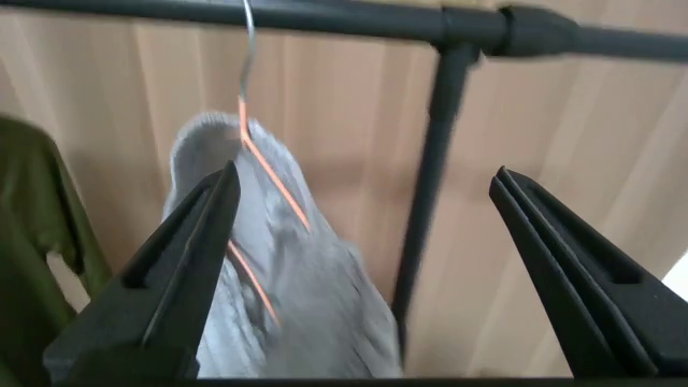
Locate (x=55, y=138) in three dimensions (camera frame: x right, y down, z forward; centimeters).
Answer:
(-31.3, -6.2, 37.9)

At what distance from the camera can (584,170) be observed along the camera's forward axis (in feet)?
2.143

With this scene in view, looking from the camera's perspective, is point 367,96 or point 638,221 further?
point 638,221

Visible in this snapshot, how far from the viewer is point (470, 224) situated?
2.169 feet

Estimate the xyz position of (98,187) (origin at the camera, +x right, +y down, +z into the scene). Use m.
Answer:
(-0.299, -0.009, 0.427)

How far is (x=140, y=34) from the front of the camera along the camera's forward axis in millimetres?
356

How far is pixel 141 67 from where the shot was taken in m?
0.372

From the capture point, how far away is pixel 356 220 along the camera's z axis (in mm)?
581

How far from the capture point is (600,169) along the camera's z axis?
0.658 m

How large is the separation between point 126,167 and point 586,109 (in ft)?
2.273

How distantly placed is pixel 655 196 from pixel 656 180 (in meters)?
0.038

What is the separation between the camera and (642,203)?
2.316 feet

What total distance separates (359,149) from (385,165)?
0.173 feet

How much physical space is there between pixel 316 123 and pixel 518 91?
0.311 m

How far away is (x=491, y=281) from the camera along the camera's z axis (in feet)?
2.566

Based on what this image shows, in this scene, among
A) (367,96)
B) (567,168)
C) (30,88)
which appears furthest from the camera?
(567,168)

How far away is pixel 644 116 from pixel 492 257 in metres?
0.364

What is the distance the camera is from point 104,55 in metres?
0.355

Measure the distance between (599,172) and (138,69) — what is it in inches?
30.23

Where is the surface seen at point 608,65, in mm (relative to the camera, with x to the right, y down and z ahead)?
(417, -204, 547)

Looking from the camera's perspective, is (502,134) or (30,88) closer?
(30,88)

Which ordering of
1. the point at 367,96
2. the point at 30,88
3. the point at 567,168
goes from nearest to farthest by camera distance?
the point at 30,88, the point at 367,96, the point at 567,168
